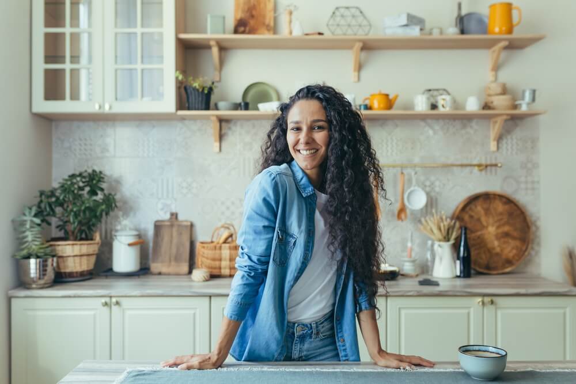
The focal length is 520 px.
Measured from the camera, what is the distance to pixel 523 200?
3184 millimetres

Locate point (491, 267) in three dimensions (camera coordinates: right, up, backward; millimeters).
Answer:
(1213, -451, -3117)

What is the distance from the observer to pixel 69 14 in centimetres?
290

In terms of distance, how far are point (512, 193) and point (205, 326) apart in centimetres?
199

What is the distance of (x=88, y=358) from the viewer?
2.64 meters

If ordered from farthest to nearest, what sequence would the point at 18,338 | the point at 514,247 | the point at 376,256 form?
1. the point at 514,247
2. the point at 18,338
3. the point at 376,256

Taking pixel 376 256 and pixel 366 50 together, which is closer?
pixel 376 256

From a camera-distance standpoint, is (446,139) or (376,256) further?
(446,139)

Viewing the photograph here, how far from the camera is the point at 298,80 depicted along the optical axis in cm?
321

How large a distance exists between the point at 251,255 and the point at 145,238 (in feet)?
6.24

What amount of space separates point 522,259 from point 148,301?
216 centimetres

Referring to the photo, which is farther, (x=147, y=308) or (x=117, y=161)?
(x=117, y=161)

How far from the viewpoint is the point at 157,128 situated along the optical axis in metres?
3.21

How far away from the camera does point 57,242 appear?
2.81 meters

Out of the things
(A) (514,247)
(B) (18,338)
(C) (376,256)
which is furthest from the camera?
(A) (514,247)

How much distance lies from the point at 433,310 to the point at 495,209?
88cm

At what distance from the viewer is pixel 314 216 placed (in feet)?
5.21

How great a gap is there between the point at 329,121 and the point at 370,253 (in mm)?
435

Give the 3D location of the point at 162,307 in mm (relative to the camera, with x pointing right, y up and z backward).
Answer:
(-633, -585, -2635)

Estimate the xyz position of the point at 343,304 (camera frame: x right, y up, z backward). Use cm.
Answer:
(17, -35, -162)

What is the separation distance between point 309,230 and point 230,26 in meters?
2.01

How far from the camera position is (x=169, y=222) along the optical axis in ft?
10.4

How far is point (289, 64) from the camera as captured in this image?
321cm
